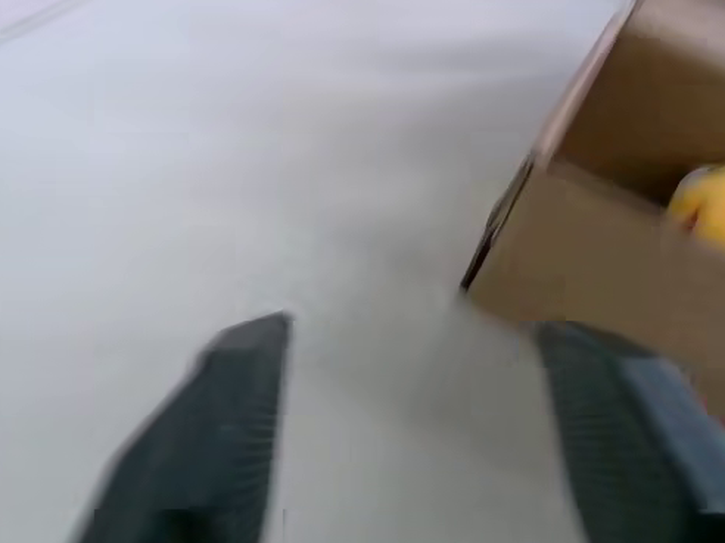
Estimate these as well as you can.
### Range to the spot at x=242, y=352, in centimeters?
7.8 cm

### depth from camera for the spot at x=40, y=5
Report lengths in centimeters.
26.2 cm

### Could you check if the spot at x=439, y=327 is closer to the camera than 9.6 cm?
no

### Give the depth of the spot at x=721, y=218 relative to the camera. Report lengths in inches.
6.2 in

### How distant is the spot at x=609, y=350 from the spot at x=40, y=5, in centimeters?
28.6 cm

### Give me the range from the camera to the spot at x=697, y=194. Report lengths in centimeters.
16.7 cm

